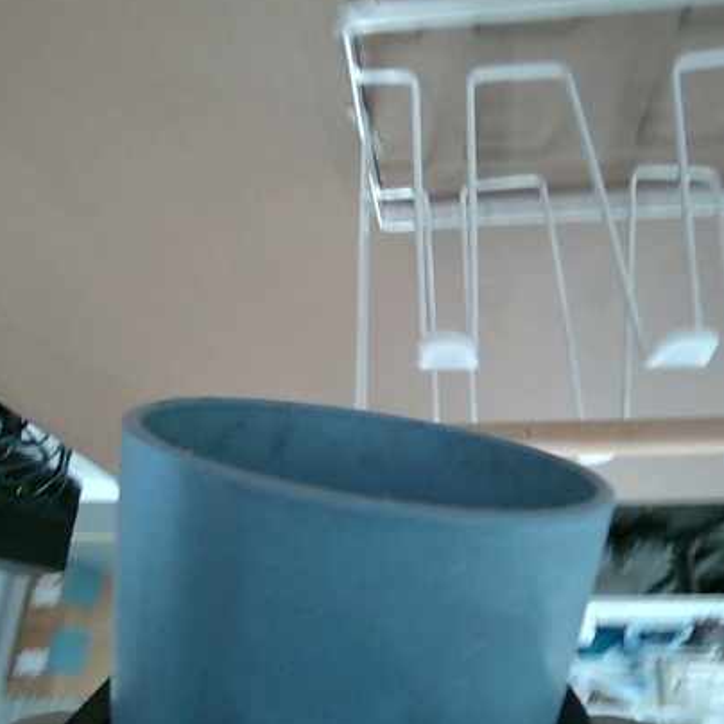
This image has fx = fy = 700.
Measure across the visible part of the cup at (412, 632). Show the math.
Real size ≈ 7.4 cm
Edge pixels: (118, 620), (578, 639)
Size in the image = √((578 − 118)² + (639 − 620)²) = 460 px
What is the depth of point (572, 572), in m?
0.105
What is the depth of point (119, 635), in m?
0.113
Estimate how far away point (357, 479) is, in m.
0.154
